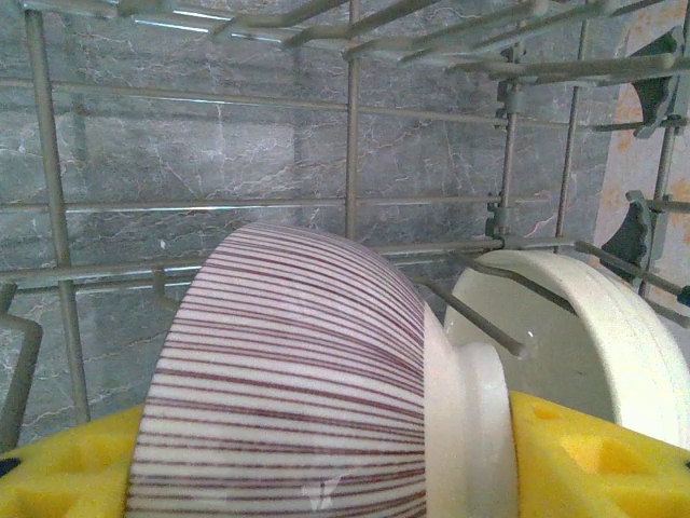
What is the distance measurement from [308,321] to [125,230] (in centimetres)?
13.6

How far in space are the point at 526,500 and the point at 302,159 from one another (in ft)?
0.566

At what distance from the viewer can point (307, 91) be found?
0.205 metres

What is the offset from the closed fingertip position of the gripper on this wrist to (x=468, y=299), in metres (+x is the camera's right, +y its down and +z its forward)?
(0.068, -0.010, 0.149)

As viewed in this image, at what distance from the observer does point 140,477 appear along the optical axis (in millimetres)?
60

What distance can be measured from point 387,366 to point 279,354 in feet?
0.069

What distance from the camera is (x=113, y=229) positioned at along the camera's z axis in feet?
0.591

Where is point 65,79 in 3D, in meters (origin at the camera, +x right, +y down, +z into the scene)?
(-0.111, -0.069, 0.164)

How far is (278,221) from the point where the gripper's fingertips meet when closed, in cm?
13.3

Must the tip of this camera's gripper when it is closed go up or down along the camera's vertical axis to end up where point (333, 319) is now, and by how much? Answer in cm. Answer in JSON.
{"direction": "up", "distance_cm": 2.2}

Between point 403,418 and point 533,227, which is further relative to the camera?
point 533,227

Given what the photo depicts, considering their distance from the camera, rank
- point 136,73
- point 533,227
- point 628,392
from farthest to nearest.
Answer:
point 533,227 > point 136,73 > point 628,392

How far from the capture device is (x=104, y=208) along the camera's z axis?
0.177 metres

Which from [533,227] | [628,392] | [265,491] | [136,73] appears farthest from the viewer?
[533,227]

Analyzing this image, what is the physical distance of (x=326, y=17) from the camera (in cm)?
20.3

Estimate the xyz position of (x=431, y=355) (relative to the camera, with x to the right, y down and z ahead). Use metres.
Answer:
(0.017, 0.021, 0.089)

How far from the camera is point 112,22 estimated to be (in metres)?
0.167

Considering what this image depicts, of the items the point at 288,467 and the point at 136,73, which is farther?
the point at 136,73

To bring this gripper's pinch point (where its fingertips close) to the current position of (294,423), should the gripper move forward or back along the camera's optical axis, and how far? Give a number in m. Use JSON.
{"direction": "back", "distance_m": 0.022}

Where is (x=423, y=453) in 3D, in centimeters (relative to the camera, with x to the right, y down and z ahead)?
(1.4, 3.6, 7.7)

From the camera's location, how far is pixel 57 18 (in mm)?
159

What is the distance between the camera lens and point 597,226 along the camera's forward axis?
316 millimetres

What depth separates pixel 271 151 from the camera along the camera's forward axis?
203 millimetres

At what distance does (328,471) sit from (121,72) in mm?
175

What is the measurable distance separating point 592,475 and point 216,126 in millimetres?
185

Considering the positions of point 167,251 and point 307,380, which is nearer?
point 307,380

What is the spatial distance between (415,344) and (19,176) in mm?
168
